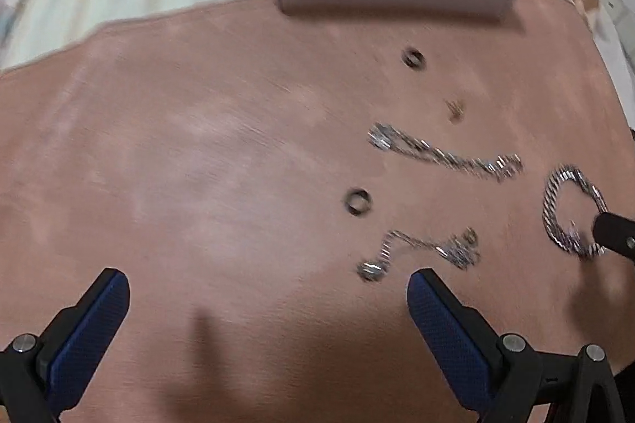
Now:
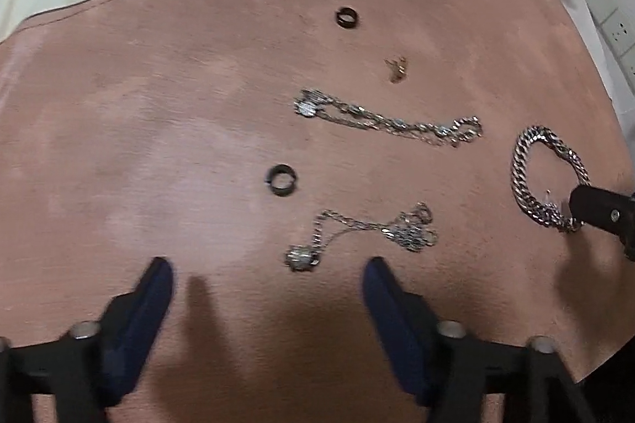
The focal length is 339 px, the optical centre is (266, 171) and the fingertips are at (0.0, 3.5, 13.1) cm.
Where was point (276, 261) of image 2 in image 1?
[350, 271]
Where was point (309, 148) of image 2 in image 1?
[381, 176]
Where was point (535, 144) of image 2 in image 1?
[565, 181]
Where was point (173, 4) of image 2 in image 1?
[255, 30]
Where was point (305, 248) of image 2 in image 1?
[376, 261]
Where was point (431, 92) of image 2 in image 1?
[481, 131]
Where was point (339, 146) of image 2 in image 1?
[406, 175]
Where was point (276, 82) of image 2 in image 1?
[353, 114]
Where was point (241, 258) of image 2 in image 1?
[320, 267]
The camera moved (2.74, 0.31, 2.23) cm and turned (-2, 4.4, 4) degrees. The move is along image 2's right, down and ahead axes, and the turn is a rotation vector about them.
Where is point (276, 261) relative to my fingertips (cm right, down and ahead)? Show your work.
In image 1: (350, 271)
Lens distortion: too large to triangulate
Depth ~ 14.2 cm
Right of the camera = (x - centre x) * depth / focal length = (276 - 266) * 14.2 / 339 = 0.4 cm
Down from the camera = (y - centre y) * depth / focal length = (261 - 171) * 14.2 / 339 = 3.8 cm
From the fingertips = (right, down, depth) - fingertips = (0.4, 3.8, 14.2) - (0.0, 3.5, 13.1) = (0.4, 0.3, 1.1) cm
Between the fingers? maybe
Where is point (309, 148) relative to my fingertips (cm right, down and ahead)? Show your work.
In image 1: (381, 176)
Lens distortion: too large to triangulate
Depth ~ 15.6 cm
Right of the camera = (x - centre x) * depth / focal length = (309 - 266) * 15.6 / 339 = 2.0 cm
Down from the camera = (y - centre y) * depth / focal length = (148 - 171) * 15.6 / 339 = -1.1 cm
From the fingertips = (right, down, depth) - fingertips = (2.0, -1.1, 15.6) - (0.0, 3.5, 13.1) = (2.0, -4.6, 2.5) cm
Between the fingers? no
